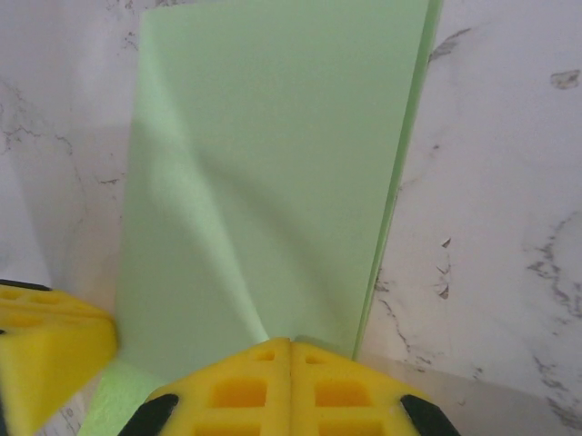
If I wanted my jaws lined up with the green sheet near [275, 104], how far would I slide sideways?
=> left 0.004 m
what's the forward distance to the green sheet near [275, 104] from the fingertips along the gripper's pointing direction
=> 0.016 m
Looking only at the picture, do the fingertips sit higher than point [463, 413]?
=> yes
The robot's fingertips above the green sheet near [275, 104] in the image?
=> no
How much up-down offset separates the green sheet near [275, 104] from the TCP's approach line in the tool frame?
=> up 0.062 m
